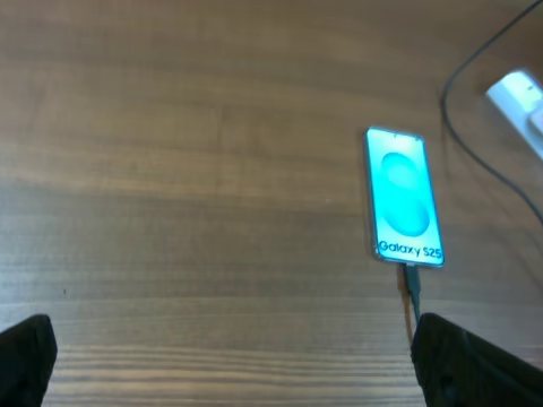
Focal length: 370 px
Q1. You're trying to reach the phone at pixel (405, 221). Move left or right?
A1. right

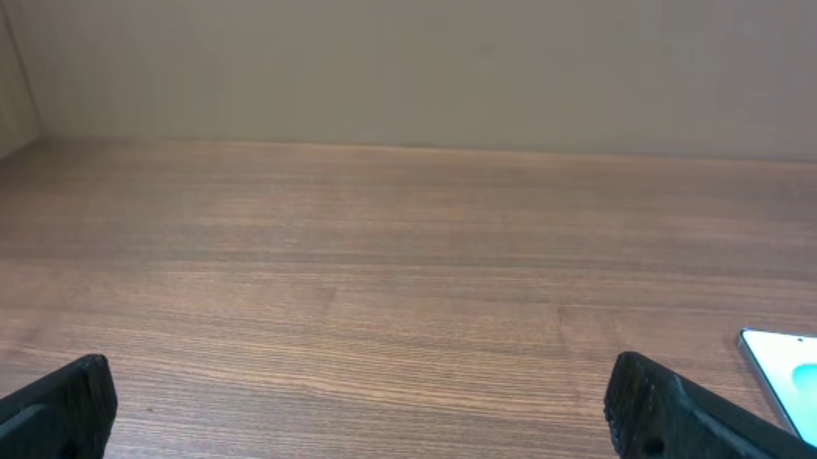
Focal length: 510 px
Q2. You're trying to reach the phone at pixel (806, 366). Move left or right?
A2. right

